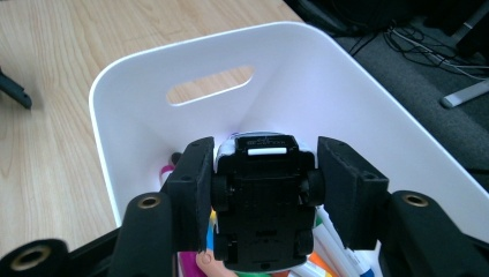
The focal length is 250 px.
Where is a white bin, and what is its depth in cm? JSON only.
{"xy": [309, 96], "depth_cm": 23.7}
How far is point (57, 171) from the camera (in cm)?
26.4
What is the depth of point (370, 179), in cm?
7.0
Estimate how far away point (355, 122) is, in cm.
20.5
